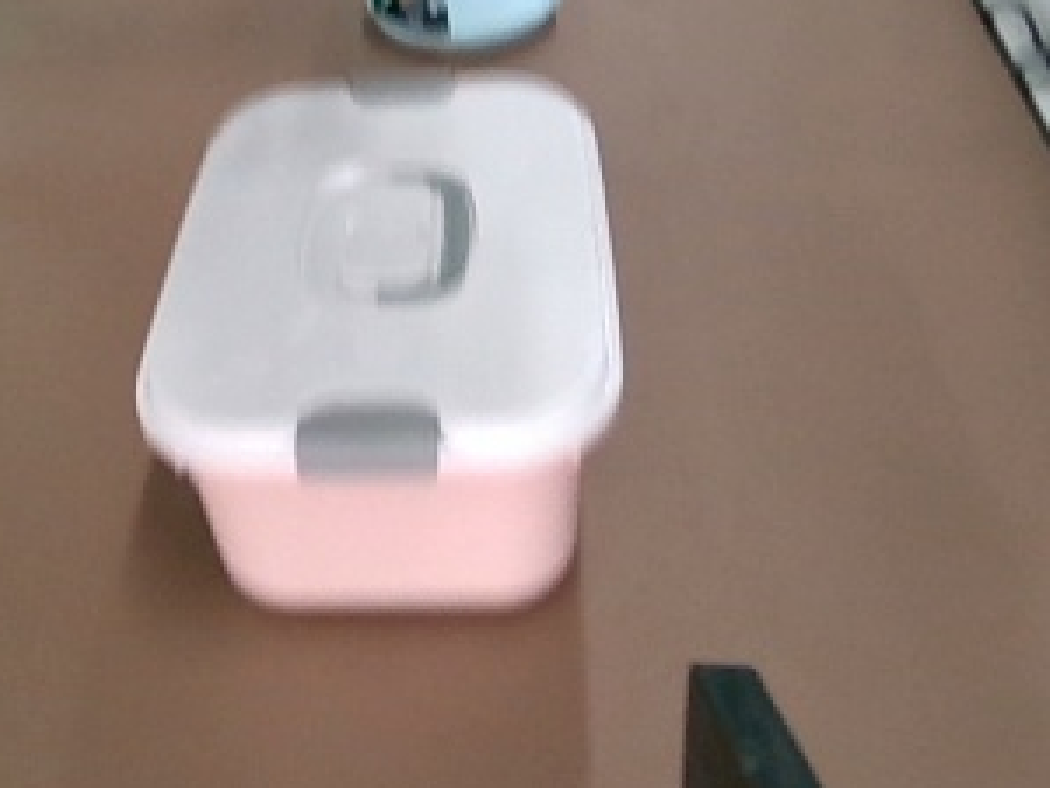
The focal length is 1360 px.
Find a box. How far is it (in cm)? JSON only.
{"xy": [386, 348], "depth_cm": 66.1}
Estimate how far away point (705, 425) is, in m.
0.821
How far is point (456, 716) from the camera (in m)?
0.670
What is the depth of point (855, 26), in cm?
121.3
